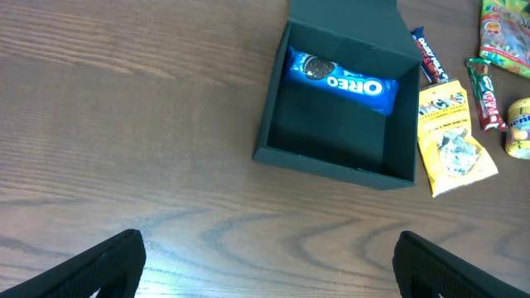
The forward distance from the fingertips along the gripper's axis to the matte black square cardboard box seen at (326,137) is 30.3cm.
Depth-wise, along the approach, the yellow packet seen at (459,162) lies in front of the fingers by 28.2cm.
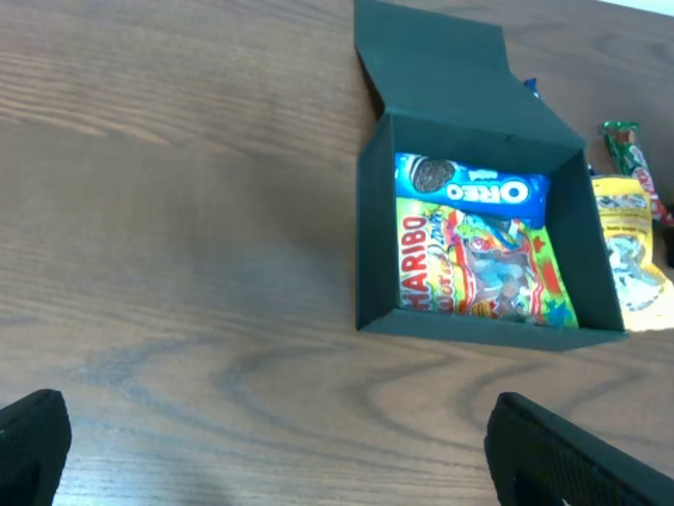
The forward distance from the fingertips along the gripper's axis to the matte black square cardboard box seen at (459,111) is 36.9cm.
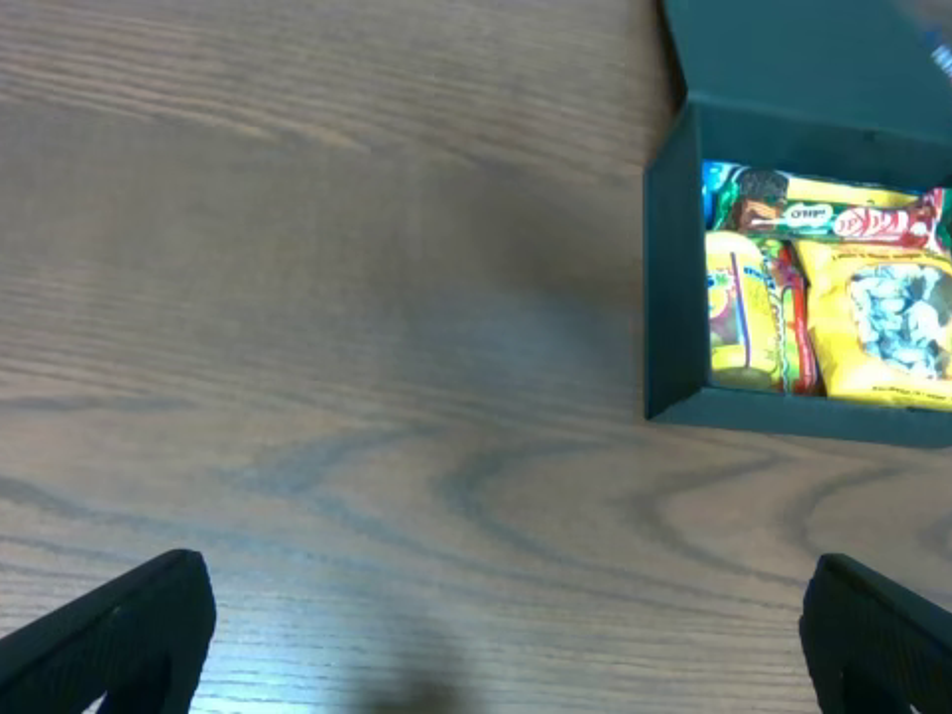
The forward distance from the fingertips along the gripper's axis to the yellow packet seen at (883,296) is 28.7cm.
